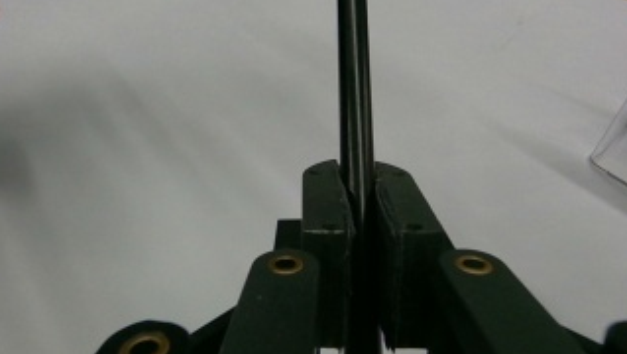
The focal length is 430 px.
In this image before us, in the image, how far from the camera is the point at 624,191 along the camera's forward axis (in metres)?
0.22

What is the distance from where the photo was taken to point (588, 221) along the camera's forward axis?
21.0 centimetres

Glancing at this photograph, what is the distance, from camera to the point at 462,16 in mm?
345

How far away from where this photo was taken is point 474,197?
222mm

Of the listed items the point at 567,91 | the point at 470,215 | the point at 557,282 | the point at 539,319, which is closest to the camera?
the point at 539,319

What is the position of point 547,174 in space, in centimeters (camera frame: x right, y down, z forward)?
(12.7, -0.2, 23.1)

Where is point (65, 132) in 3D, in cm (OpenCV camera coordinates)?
(-15.6, -2.8, 26.7)

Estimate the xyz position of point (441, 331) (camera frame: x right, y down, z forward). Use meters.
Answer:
(0.021, 0.025, 0.069)

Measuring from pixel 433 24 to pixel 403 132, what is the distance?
131 millimetres

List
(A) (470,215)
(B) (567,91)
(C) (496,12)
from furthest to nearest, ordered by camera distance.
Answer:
(C) (496,12), (B) (567,91), (A) (470,215)

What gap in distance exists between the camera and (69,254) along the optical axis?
209 millimetres

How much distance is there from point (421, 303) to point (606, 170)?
0.21 m

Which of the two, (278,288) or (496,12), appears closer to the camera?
(278,288)

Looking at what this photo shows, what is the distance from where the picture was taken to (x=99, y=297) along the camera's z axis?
19.3 cm

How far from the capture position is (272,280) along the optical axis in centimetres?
6.5

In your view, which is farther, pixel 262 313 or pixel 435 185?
pixel 435 185

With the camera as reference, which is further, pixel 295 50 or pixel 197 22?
pixel 197 22

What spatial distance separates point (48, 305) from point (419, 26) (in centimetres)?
30.6

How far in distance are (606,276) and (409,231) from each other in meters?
0.17

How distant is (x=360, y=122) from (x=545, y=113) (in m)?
0.23

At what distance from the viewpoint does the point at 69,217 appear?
0.22m

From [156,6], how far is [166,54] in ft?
0.26

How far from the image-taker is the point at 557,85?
11.09 inches
